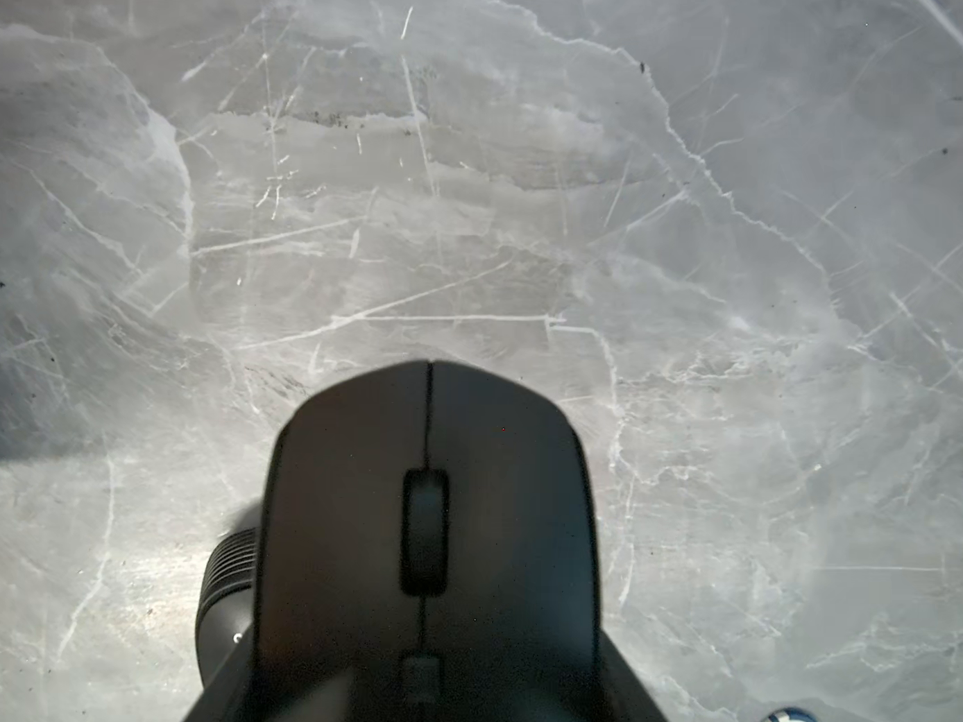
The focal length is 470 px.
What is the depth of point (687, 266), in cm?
20.6
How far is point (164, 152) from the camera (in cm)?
18.5
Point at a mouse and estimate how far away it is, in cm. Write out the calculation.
Position in the image: (424, 616)
Opposite edges: (254, 587), (599, 587)
Span in pixels = 599 - 254 = 345 px
True span: about 5.2 cm
Depth = focal length * true span / span in pixels = 470 * 5.2 / 345 = 7.1 cm
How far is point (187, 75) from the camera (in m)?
0.183
